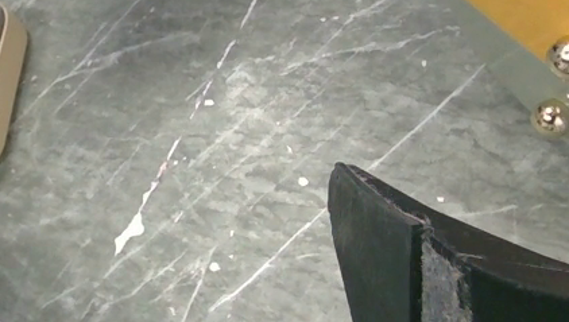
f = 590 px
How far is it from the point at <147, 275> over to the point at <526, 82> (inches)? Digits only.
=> 12.1
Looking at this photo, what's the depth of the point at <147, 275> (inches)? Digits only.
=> 18.5
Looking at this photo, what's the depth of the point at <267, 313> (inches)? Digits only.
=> 17.3
